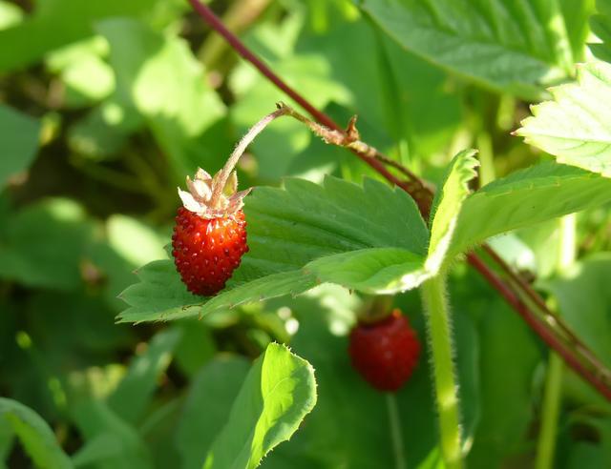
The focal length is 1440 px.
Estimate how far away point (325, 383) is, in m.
0.244
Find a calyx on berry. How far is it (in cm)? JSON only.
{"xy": [213, 194], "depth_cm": 19.0}
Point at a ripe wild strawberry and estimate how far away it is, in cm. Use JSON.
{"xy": [209, 232], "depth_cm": 18.7}
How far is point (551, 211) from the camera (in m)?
0.179
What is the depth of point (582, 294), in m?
0.251
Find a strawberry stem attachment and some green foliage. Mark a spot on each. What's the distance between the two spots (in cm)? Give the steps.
Strawberry stem attachment: at (241, 152), depth ≈ 18.7 cm
Green foliage: at (292, 246), depth ≈ 19.8 cm
Offset across the image ≈ 1.4 cm
Depth offset = 19.8 - 18.7 = 1.1 cm
Straight-line distance = √(offset across the image² + depth offset²) = √(1.4² + 1.1²) = 1.8 cm
